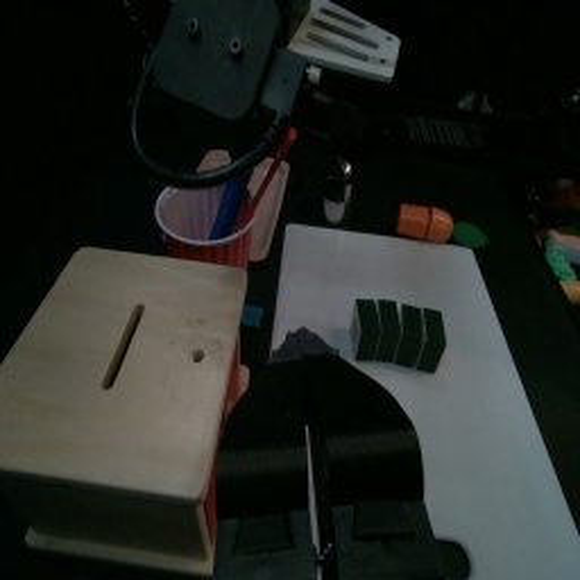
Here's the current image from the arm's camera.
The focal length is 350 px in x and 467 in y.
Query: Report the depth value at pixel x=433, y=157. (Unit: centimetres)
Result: Roughly 66.4 centimetres.
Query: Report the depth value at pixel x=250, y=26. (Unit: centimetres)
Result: Roughly 17.5 centimetres.
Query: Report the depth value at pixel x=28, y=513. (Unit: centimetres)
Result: Roughly 24.3 centimetres.
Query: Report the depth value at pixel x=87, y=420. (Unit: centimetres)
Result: Roughly 20.8 centimetres.
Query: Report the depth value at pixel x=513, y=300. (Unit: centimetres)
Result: Roughly 44.2 centimetres.
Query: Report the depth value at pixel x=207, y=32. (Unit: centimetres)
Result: Roughly 17.6 centimetres.
